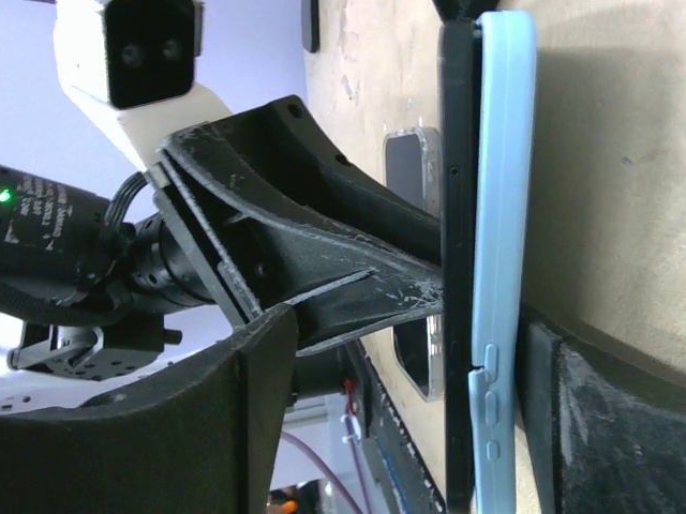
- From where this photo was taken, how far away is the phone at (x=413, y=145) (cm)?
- 23.8 cm.
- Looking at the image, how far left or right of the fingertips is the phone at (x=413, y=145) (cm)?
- Right by 0.5 cm.
